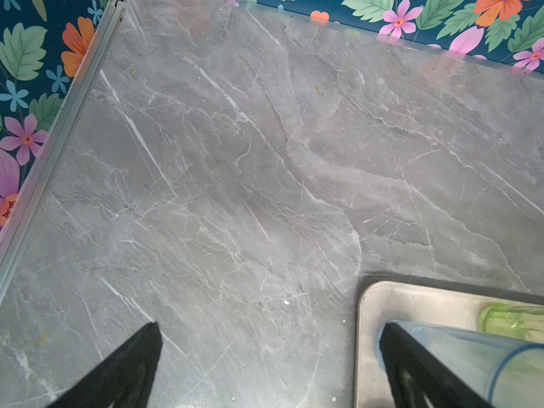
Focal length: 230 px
(1) More than 710 mm between the camera and the spot at pixel x=356, y=261?
Solution: no
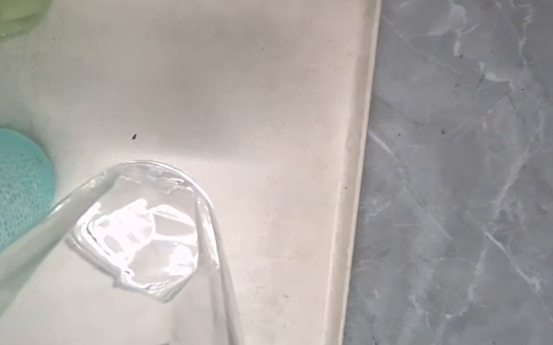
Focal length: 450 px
(2) More than 100 mm between the camera and the spot at pixel x=21, y=26?
Solution: yes
